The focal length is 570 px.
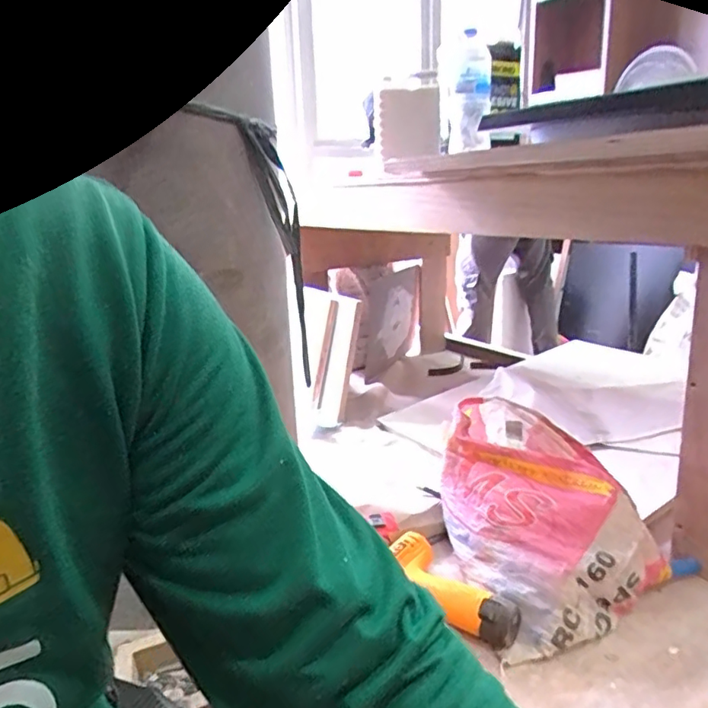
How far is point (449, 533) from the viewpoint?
82.2 centimetres

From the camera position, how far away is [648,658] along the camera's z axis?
66.3 centimetres

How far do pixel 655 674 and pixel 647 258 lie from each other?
208.7 cm

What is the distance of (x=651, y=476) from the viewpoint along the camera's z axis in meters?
1.005

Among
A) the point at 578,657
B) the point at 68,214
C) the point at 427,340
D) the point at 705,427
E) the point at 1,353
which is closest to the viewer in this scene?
the point at 1,353

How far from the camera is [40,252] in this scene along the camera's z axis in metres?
0.232

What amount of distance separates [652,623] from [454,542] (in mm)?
256

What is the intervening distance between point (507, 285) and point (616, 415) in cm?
133.3

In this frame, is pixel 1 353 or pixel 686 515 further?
pixel 686 515

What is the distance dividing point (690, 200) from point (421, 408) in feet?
2.667

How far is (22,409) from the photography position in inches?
8.71

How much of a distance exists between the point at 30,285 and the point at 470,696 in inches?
10.74

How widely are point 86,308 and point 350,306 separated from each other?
110.4 cm

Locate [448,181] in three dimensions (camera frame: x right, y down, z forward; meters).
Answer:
(0.163, -0.299, 0.994)

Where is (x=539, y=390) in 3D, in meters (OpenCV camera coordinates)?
(0.409, 0.081, 1.266)

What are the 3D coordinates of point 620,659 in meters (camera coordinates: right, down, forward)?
(0.306, 0.351, 0.659)

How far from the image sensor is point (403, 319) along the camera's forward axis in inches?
69.06

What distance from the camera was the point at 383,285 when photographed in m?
1.697

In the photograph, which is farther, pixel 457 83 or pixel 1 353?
pixel 457 83

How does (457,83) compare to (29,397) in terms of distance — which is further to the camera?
(457,83)

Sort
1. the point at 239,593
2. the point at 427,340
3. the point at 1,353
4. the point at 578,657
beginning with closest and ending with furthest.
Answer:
the point at 1,353 < the point at 239,593 < the point at 578,657 < the point at 427,340

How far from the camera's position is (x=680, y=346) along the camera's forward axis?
2.221 meters

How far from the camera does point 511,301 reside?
7.973ft
